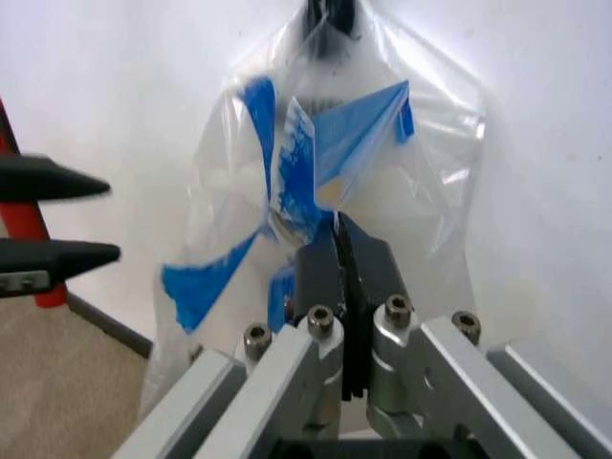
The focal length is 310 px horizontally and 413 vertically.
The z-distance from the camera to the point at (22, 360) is 75.9cm.
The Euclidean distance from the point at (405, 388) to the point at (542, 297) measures 33.0cm.
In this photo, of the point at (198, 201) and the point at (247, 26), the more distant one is the point at (198, 201).
